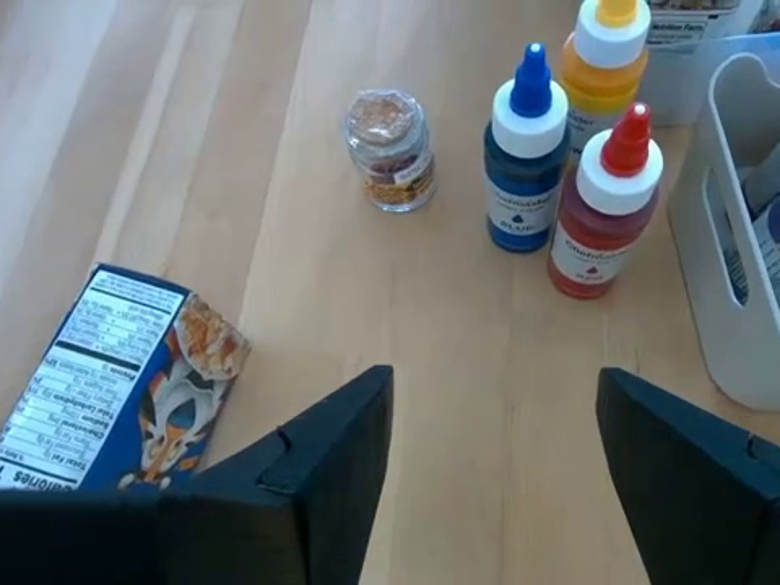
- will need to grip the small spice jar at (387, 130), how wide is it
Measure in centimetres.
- Around 3.6 centimetres across.
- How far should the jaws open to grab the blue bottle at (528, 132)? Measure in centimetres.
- I'd estimate 3.2 centimetres.
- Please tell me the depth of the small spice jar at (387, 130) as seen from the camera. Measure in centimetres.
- That's 23.8 centimetres.
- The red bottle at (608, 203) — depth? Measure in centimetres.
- Roughly 18.2 centimetres from the viewpoint.
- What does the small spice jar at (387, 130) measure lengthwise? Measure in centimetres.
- Maybe 6.3 centimetres.
